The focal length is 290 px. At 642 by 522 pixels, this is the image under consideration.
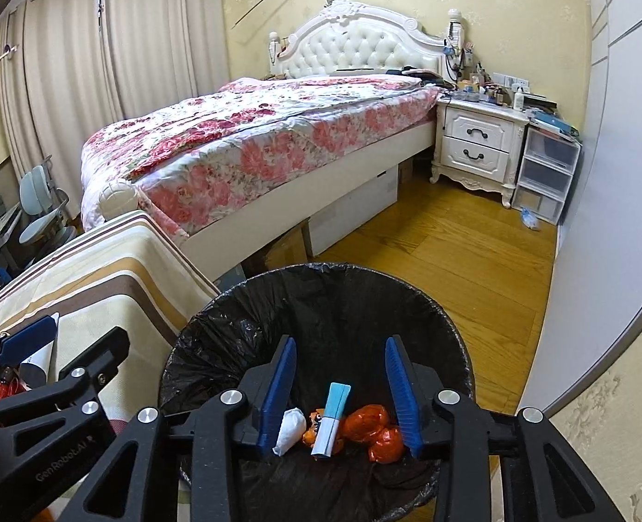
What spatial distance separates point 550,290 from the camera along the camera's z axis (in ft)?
2.969

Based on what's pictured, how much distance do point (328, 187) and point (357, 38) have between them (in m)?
1.635

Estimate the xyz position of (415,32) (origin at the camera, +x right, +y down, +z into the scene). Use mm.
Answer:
(612, -1602, 1435)

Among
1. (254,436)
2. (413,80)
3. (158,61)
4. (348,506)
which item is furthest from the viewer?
(158,61)

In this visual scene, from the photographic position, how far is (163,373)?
221mm

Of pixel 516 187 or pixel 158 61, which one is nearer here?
pixel 516 187

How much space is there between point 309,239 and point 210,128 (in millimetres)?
591

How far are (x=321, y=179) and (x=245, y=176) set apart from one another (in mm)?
320

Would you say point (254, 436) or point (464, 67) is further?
point (464, 67)

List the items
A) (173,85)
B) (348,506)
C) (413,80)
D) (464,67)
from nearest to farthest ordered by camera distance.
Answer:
(348,506), (413,80), (464,67), (173,85)

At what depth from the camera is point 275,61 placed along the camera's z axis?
7.774 ft

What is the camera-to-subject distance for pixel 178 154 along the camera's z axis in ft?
2.000

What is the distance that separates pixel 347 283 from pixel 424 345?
10.6 cm

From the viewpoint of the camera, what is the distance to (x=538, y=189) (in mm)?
1228

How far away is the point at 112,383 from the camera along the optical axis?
0.477ft

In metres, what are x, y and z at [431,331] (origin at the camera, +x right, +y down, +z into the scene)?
(0.103, 0.066, 0.250)

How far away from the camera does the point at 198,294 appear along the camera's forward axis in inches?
15.08

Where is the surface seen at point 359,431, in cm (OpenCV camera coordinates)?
(3.8, 18.1, 26.5)

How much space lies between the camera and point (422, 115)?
131.3 cm

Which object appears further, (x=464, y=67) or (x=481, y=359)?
(x=464, y=67)

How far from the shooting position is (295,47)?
2.129 meters

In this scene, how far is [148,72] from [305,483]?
3184 millimetres

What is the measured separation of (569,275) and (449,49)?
1.575 meters
